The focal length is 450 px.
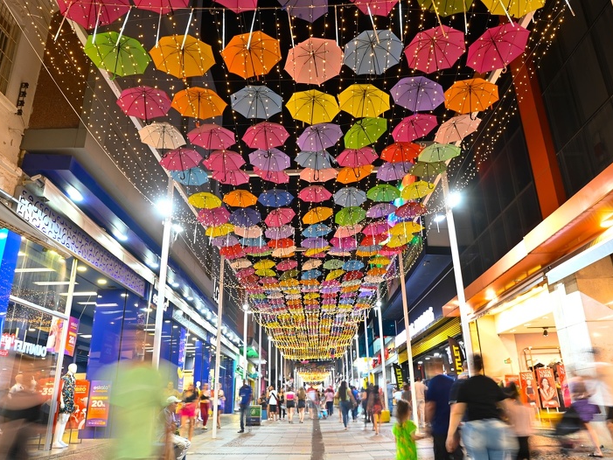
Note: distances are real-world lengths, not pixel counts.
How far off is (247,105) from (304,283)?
1158 cm

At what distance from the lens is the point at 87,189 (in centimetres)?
923

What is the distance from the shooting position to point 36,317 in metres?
9.08

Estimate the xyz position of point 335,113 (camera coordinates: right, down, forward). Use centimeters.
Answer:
(51, -207, 800)

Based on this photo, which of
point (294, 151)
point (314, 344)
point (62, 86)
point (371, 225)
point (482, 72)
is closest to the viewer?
point (482, 72)

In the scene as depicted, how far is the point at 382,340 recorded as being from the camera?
72.5 feet

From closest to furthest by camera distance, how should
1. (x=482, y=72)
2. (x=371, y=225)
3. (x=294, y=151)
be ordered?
(x=482, y=72) → (x=371, y=225) → (x=294, y=151)

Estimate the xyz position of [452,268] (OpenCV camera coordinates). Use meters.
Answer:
(5.65, 1.50, 17.44)

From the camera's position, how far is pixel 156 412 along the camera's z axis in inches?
151

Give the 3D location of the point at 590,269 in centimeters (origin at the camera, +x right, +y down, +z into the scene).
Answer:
(544, 76, 861)

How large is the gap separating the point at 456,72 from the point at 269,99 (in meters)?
6.14

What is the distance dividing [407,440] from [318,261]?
1087cm

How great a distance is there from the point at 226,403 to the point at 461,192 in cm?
2077

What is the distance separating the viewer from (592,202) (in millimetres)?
6845

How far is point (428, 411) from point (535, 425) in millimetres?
9907

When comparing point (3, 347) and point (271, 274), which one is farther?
point (271, 274)

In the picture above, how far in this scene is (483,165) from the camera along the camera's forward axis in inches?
568

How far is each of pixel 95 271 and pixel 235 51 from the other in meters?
6.73

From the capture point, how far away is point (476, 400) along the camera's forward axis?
3.83m

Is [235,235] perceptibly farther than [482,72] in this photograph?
Yes

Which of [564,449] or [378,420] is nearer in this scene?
[564,449]

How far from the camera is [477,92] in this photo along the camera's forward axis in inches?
307

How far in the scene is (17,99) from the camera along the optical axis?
8.22 metres
